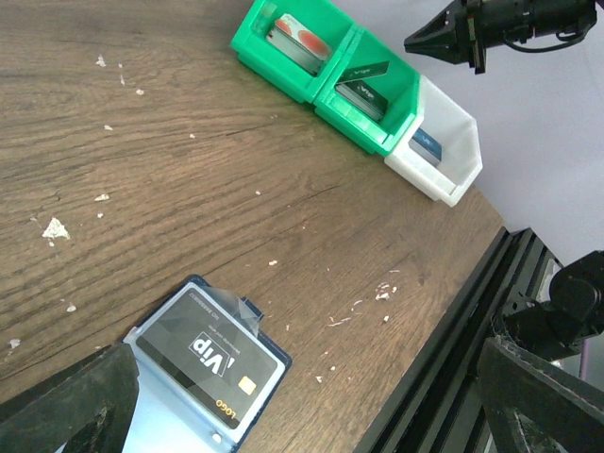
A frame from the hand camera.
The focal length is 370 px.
Question: need width of the dark grey Vip card at x=206, y=351
Report lengths in centimetres. No need to be exact. Digits only.
Answer: 5

Question: Depth to the dark grey Vip card at x=206, y=351, please. Report lengths in centimetres. No need to be exact. Digits only.
Answer: 25

Question: What size is the dark grey Vip card at x=206, y=351 along its longest edge in centimetres? No need to be exact. Digits only.
Answer: 8

